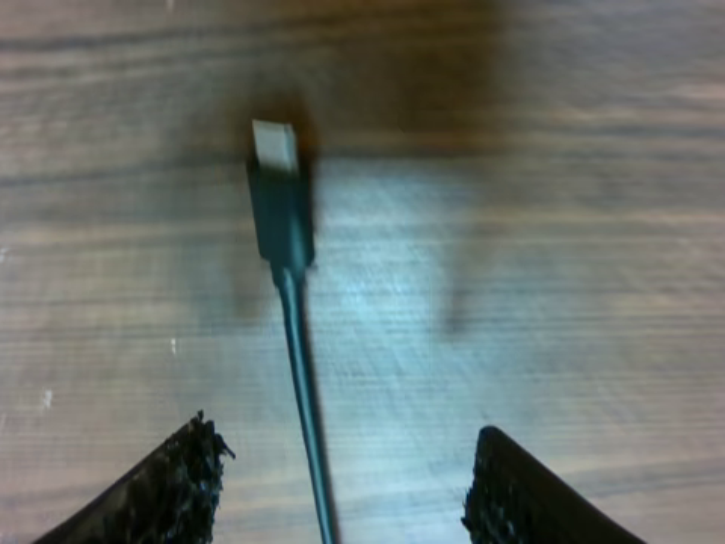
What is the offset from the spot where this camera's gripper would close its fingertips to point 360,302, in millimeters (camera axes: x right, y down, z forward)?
(2, -28, 15)

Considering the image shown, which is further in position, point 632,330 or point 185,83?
point 632,330

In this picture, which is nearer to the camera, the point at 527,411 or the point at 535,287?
the point at 535,287

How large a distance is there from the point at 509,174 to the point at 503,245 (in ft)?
0.05

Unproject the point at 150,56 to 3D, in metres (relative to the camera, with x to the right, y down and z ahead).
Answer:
(-0.037, -0.037, 0.083)

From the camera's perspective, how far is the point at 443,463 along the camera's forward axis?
139 mm

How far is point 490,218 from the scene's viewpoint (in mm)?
98

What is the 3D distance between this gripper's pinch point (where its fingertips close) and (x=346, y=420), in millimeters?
36

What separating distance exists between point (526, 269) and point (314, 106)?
5.4 cm

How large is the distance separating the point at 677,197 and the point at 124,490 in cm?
10.6

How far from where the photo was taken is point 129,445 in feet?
0.46

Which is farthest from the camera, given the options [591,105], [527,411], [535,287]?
[527,411]

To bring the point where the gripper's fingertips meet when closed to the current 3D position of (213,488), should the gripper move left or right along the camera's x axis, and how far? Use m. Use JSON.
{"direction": "left", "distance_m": 0.025}

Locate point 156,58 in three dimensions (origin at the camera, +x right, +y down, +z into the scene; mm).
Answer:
(-36, -37, 83)

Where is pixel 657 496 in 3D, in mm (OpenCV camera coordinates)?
(86, 65, 144)

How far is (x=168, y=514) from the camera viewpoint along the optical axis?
0.221ft

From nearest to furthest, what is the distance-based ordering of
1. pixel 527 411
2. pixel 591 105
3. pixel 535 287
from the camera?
pixel 591 105 < pixel 535 287 < pixel 527 411

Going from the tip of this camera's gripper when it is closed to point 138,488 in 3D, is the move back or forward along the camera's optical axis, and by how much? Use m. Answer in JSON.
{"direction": "back", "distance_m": 0.029}

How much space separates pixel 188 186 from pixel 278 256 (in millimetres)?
23

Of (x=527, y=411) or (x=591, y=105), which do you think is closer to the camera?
(x=591, y=105)

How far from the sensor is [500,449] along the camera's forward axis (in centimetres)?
8.2

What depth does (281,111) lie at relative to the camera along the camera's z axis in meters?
0.09

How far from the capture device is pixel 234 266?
10.6cm

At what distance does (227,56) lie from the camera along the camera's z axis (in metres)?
0.08

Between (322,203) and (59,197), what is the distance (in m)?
0.05

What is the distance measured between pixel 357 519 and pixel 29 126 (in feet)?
0.45

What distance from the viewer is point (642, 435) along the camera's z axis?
0.13 m
